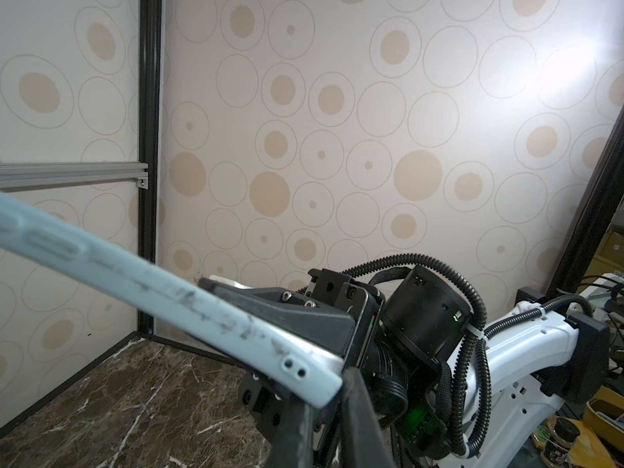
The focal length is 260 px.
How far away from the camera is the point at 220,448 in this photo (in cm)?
52.0

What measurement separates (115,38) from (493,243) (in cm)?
91.7

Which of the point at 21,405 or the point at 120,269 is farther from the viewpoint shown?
the point at 21,405

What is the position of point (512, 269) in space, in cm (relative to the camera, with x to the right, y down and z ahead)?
(46.7, 7.8, 58.8)

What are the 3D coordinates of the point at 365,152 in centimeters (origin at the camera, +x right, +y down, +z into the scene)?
(12.3, -17.5, 59.6)

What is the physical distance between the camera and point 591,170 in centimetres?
51.3

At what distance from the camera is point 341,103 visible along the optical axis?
0.58 metres

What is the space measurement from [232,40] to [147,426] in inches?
30.71

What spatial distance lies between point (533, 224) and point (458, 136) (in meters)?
0.25

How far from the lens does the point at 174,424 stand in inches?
21.63

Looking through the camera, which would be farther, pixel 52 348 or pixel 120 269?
pixel 52 348

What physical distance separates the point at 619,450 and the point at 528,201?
2.800 ft

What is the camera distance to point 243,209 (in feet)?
2.26

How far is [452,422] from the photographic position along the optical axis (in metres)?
0.20

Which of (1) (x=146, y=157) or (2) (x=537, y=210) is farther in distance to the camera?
(1) (x=146, y=157)

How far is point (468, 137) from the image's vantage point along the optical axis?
0.55 metres

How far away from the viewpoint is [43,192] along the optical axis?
506mm
